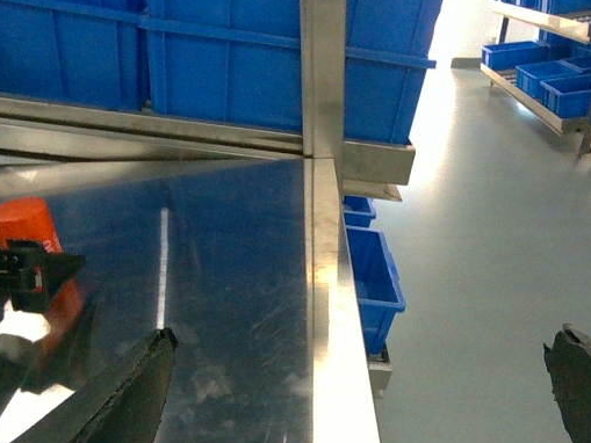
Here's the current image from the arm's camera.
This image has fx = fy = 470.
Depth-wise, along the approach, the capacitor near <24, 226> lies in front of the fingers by 28 centimetres.
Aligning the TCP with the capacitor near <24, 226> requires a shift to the left.
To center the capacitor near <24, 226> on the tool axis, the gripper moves 28 centimetres left and 13 centimetres down.
